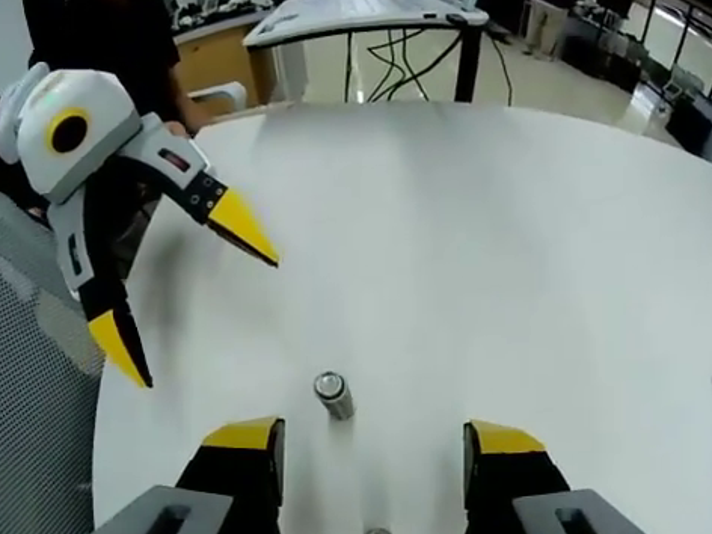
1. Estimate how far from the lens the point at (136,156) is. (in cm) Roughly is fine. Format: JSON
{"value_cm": 15}
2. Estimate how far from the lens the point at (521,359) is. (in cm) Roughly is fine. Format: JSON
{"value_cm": 19}
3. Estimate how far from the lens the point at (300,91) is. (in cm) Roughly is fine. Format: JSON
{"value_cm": 206}
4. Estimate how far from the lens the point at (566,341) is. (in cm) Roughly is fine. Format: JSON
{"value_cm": 20}
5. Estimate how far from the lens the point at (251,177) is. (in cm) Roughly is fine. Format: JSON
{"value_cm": 32}
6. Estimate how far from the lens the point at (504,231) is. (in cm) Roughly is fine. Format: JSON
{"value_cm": 26}
